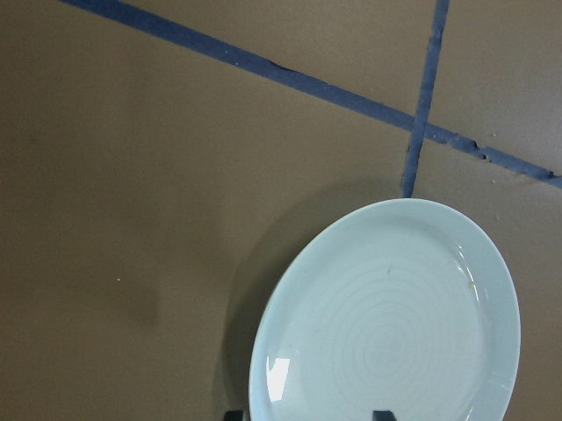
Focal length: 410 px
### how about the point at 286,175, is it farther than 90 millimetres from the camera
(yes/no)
Yes.

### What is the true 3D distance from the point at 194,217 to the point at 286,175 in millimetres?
55

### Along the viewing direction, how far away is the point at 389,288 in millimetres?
249

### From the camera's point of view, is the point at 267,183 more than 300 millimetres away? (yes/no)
No.

